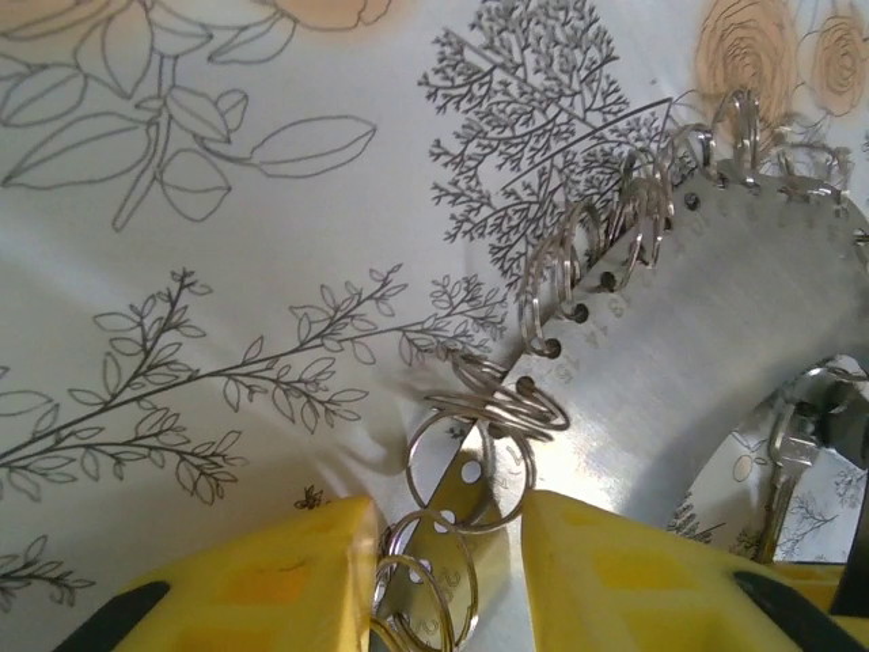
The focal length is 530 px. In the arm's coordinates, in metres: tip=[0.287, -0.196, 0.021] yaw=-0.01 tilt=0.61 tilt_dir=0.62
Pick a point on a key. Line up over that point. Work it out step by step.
Key: at (794, 447)
Where the gripper would land: (429, 505)
Gap right in the image ≈ 0.124 m
Gap up in the image ≈ -0.011 m (as if seen from straight overhead; perspective puts the point's pixel above the landing spot)
Image right, in the arm's axes = (cos(yaw), sin(yaw)) = (cos(-0.01), sin(-0.01)) = (1.000, -0.010)
Image up, in the arm's axes = (-sin(yaw), cos(yaw)) = (0.010, 1.000)
Move = gap right × image right + gap up × image up = 0.124 × (1.000, -0.010) + (-0.011) × (0.010, 1.000) = (0.124, -0.012) m
New position = tip + move = (0.287, -0.196) + (0.124, -0.012) = (0.411, -0.208) m
Length of the move = √(0.124² + (-0.012)²) = 0.125 m
Lined up before moving (within 0.02 m)? 0.125 ≥ 0.02, so no
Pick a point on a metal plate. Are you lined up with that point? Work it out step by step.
Metal plate: at (755, 292)
Where the gripper would land: (429, 505)
Gap right in the image ≈ 0.096 m
Gap up in the image ≈ 0.037 m
Image right, in the arm's axes = (cos(yaw), sin(yaw)) = (cos(-0.01), sin(-0.01)) = (1.000, -0.010)
Image up, in the arm's axes = (-sin(yaw), cos(yaw)) = (0.010, 1.000)
Move = gap right × image right + gap up × image up = 0.096 × (1.000, -0.010) + 0.037 × (0.010, 1.000) = (0.096, 0.036) m
New position = tip + move = (0.287, -0.196) + (0.096, 0.036) = (0.383, -0.160) m
Length of the move = √(0.096² + 0.036²) = 0.103 m
Lined up (within 0.02 m)? 0.103 ≥ 0.02, so no
